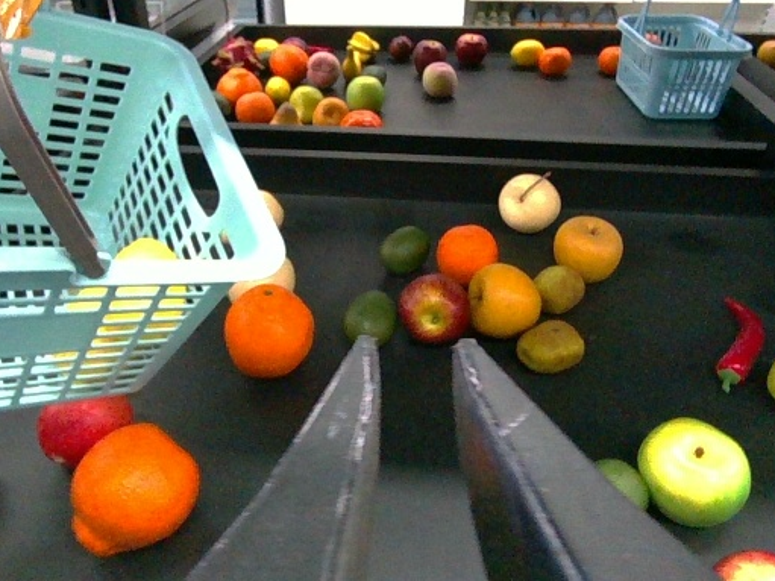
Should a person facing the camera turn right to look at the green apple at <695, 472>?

No.

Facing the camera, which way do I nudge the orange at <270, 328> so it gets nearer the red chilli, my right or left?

Left.

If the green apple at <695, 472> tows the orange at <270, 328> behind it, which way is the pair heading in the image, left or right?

Right.

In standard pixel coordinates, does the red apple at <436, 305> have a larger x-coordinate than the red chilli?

No.

